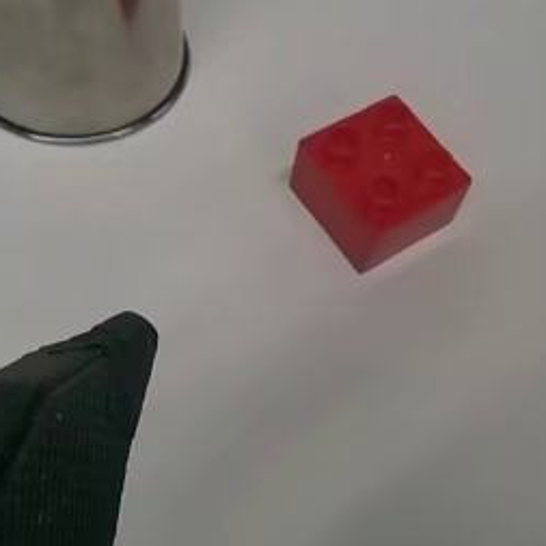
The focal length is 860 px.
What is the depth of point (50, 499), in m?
0.07
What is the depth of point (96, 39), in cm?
20.1
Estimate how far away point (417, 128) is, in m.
0.22
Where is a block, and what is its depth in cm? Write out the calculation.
Location: (380, 182)
Edge pixels: (332, 123), (424, 237)
Span in the image = sqrt((424 - 332)**2 + (237 - 123)**2) = 146 px
Physical span ~ 3.7 cm
Depth = focal length * physical span / span in the image = 860 * 3.7 / 146 = 21.8 cm
